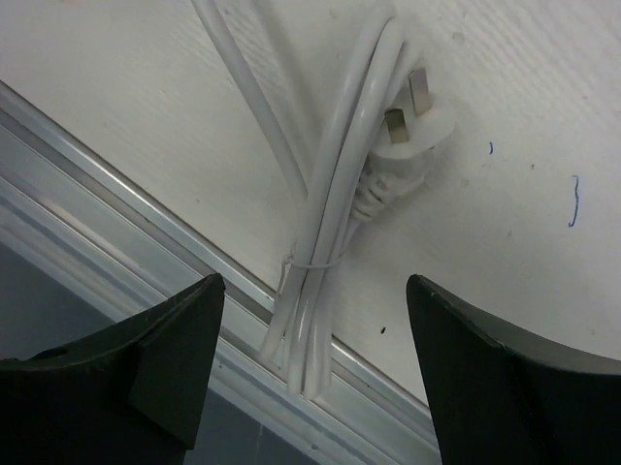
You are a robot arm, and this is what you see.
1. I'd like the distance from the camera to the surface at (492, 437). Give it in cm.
roughly 7.6 cm
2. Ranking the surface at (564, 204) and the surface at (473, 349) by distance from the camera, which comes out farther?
the surface at (564, 204)
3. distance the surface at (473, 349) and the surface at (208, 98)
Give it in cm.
roughly 15.2 cm
